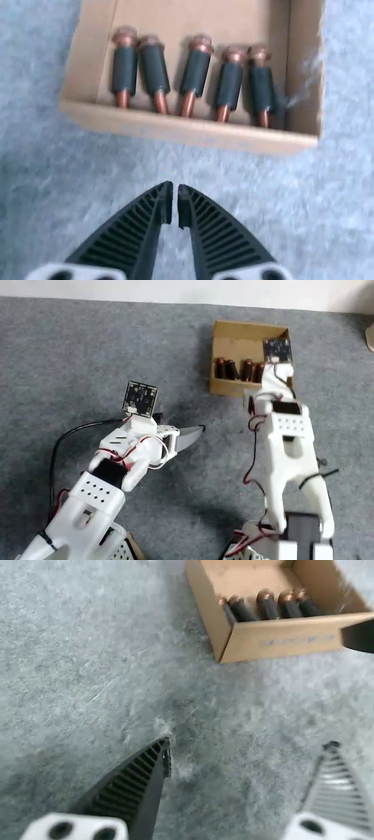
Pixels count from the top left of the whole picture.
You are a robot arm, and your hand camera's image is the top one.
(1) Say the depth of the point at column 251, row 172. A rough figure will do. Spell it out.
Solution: Eight inches.
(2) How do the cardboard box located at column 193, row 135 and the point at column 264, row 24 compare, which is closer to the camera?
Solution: The cardboard box located at column 193, row 135.
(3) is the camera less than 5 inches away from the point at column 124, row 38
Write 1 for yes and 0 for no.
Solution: 0
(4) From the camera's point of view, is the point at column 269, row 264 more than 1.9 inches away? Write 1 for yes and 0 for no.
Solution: 1
